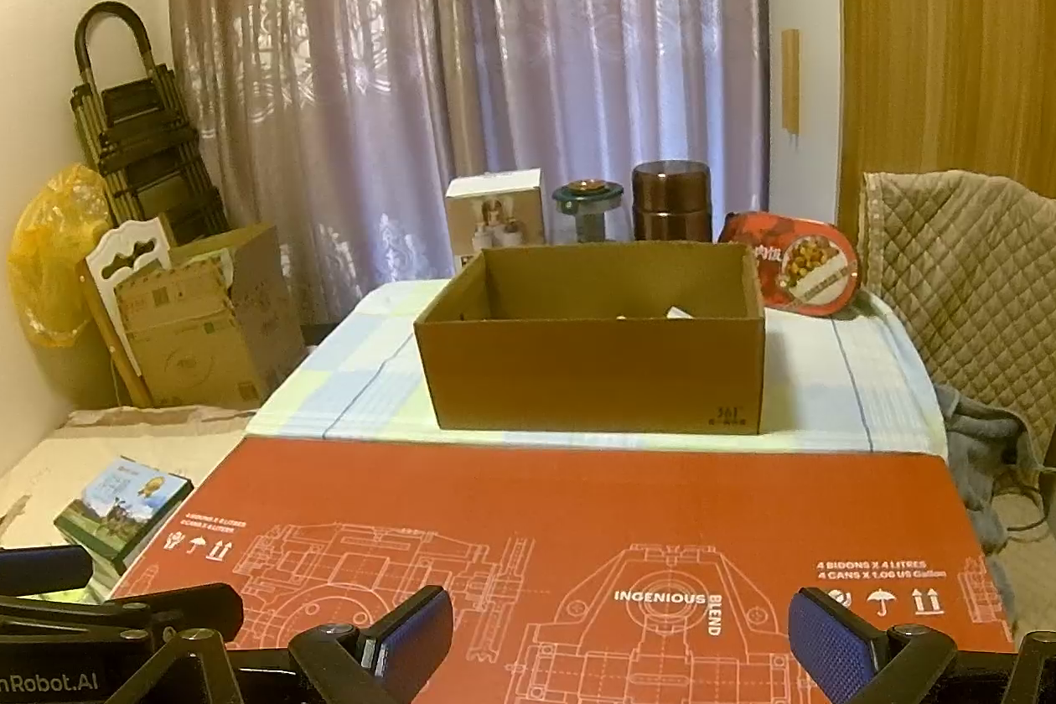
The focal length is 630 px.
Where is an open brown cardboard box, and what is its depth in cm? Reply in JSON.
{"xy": [594, 374], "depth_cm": 58.2}
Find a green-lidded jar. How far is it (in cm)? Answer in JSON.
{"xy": [594, 206], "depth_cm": 80.2}
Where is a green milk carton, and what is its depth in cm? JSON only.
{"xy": [125, 512], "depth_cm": 77.3}
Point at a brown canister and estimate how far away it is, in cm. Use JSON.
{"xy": [671, 198], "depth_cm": 77.8}
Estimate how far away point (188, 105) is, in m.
1.535
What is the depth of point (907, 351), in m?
0.732
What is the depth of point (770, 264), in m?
0.815
